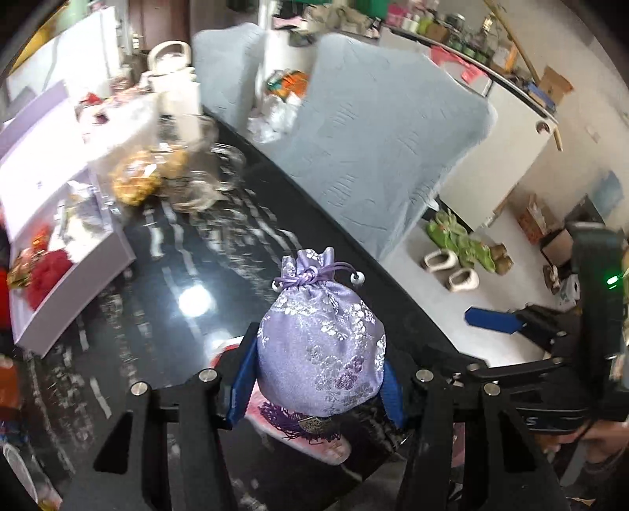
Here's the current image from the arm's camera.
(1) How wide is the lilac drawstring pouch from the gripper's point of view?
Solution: roughly 54 millimetres
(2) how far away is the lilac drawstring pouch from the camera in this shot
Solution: roughly 88 millimetres
